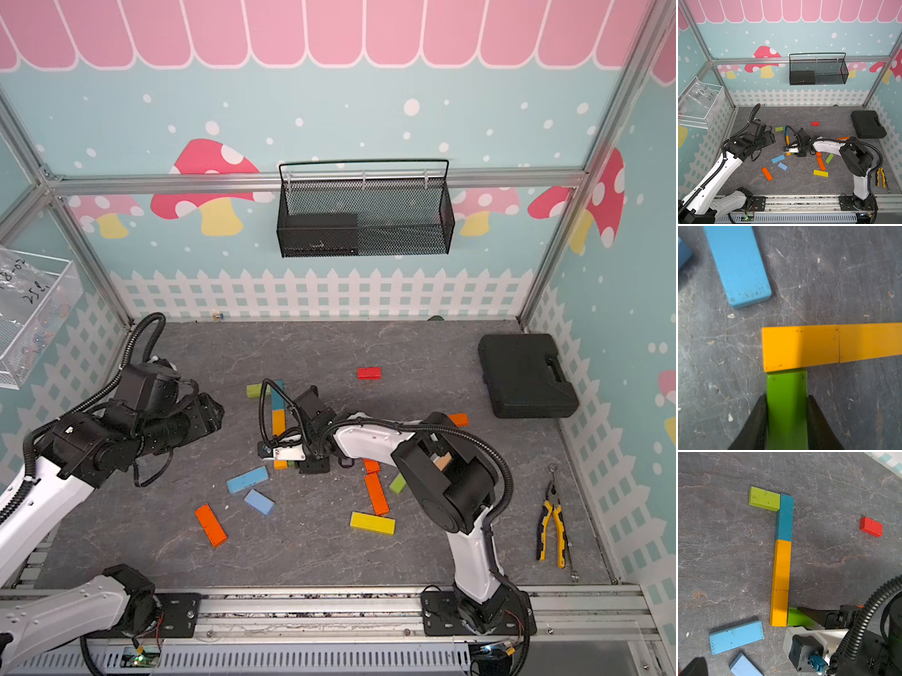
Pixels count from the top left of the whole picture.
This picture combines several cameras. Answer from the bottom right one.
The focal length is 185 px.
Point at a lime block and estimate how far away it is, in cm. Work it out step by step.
Position in the image: (763, 498)
Edges: (749, 495), (780, 503)
Span in pixels = sqrt((780 - 749)**2 + (503 - 495)**2) = 32 px
Physical span ~ 6.2 cm
Distance from the camera = focal length * physical span / span in pixels = 185 * 6.2 / 32 = 35.8 cm
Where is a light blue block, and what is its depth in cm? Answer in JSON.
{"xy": [747, 674], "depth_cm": 29.6}
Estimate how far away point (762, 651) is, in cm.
32.6
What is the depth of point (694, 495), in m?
0.318
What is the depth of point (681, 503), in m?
0.309
